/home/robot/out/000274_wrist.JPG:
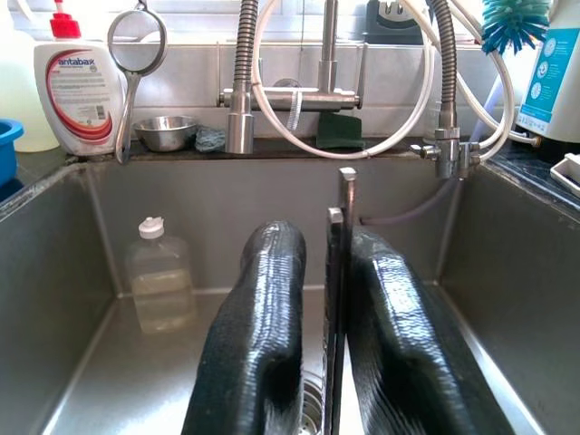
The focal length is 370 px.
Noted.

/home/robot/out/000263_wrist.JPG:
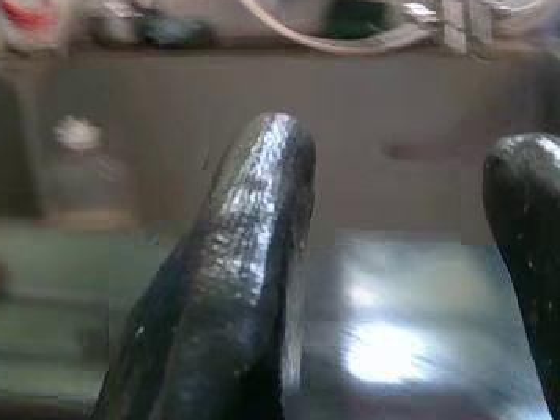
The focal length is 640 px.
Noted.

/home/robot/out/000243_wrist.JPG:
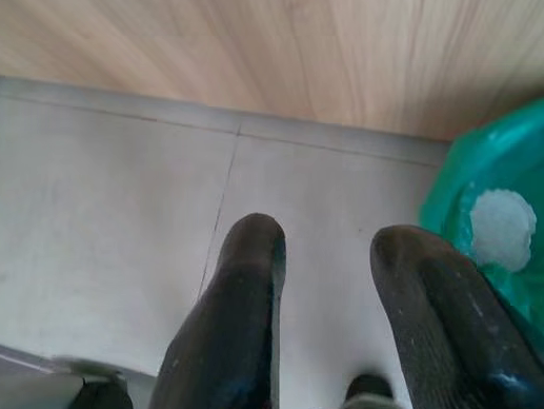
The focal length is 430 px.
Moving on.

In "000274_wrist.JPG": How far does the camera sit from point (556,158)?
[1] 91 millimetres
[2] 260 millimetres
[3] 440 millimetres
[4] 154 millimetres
3
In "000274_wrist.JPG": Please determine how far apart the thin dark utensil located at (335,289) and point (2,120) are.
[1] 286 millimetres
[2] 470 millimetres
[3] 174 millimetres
2
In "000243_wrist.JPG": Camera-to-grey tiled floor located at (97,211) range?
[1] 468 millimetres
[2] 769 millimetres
2
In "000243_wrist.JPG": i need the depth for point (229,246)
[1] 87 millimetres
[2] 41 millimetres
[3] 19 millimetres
1
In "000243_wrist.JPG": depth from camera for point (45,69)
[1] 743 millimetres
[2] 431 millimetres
1
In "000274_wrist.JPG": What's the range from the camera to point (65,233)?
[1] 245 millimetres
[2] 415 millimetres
2
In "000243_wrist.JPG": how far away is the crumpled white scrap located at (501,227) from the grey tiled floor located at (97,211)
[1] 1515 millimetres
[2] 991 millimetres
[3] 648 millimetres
3
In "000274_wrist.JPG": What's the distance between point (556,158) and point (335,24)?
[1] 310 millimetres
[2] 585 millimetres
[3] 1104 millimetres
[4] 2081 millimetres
1
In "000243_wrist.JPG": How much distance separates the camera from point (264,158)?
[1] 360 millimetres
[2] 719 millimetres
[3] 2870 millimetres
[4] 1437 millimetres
2
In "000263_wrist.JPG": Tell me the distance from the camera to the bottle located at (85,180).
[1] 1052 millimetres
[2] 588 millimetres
2
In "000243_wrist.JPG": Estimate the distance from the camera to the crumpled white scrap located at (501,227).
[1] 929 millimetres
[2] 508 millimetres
2
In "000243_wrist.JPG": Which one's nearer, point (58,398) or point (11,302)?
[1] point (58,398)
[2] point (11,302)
1
